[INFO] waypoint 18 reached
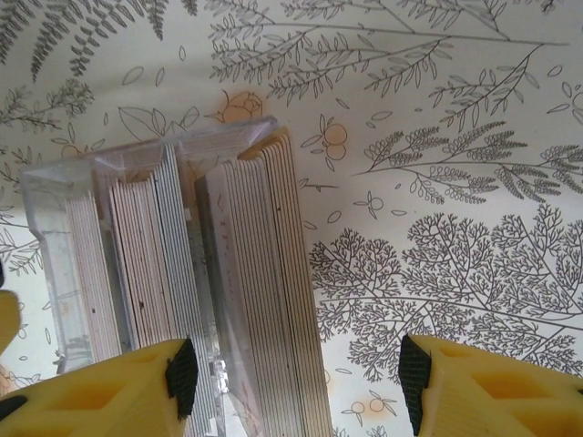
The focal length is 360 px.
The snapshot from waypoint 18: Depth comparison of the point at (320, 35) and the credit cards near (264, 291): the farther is the point at (320, 35).
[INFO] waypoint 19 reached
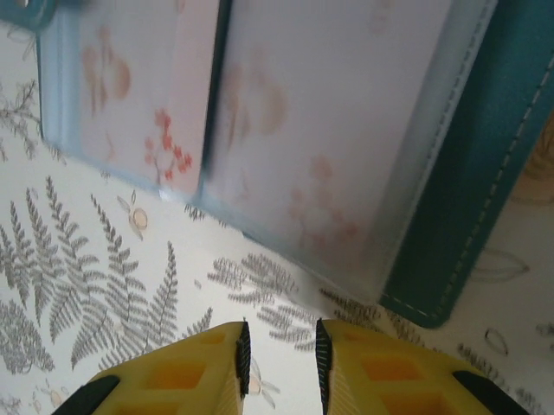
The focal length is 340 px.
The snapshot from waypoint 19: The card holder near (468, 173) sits 3.0in from the camera.
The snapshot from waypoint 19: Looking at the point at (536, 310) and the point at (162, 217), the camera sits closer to the point at (536, 310).
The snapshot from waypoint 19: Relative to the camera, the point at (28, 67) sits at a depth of 5.5in.
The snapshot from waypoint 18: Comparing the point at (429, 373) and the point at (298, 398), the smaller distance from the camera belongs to the point at (429, 373).
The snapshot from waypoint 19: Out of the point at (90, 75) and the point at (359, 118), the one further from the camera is the point at (90, 75).
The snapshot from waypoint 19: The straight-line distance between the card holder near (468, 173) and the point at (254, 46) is 2.4in.
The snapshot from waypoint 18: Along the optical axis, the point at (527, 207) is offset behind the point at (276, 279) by 2.5in.
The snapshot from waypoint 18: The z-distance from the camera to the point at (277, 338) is 3.8in.
